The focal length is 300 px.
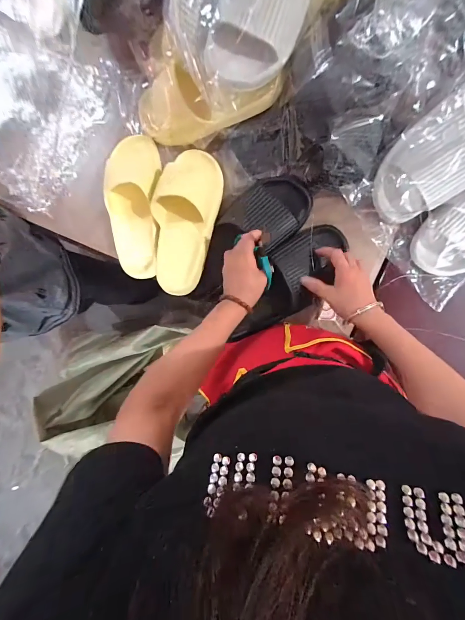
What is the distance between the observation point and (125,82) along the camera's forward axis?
0.540m

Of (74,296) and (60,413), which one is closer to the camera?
(74,296)

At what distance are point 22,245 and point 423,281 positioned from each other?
721 millimetres

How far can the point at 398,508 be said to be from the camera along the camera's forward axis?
160 millimetres

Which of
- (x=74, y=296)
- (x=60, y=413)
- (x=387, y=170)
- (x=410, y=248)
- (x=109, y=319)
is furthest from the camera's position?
(x=109, y=319)

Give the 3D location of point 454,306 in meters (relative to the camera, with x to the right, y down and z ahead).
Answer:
(0.365, -0.005, 0.491)

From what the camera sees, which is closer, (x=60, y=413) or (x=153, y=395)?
(x=153, y=395)

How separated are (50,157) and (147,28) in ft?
0.941

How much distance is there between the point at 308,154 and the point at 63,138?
45.4cm

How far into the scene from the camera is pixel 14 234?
1.822 ft

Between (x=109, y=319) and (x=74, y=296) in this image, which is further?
(x=109, y=319)

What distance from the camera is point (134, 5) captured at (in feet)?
1.649

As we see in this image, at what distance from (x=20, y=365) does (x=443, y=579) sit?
1.666 meters

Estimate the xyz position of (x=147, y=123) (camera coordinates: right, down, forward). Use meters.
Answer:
(-0.148, -0.326, 0.523)

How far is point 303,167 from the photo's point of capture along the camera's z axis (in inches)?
18.49

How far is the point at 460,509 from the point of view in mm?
156

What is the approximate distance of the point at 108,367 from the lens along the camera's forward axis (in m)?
1.088

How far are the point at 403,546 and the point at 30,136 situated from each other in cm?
72.8

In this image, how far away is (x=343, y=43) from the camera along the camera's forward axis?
0.390m

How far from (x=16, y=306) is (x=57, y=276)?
9.5cm

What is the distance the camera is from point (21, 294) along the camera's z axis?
56.2cm

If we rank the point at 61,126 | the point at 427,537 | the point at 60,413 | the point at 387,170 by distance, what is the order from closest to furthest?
the point at 427,537, the point at 387,170, the point at 61,126, the point at 60,413

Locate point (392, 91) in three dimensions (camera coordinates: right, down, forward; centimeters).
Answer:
(22.3, -30.3, 41.6)
